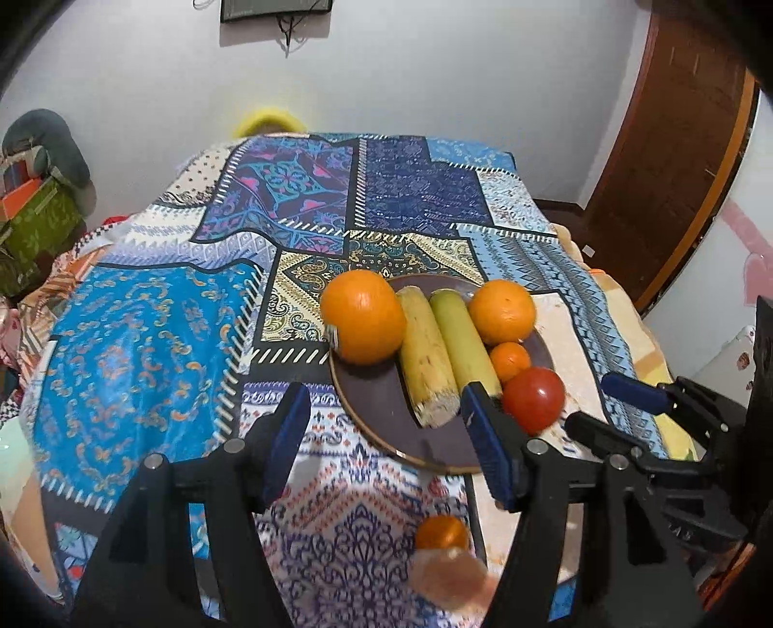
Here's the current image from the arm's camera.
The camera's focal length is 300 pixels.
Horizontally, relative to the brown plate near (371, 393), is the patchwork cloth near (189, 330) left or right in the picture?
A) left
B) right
A) left
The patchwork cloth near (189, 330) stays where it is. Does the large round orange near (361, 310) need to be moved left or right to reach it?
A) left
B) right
A) left
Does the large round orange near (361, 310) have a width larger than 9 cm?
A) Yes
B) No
B) No
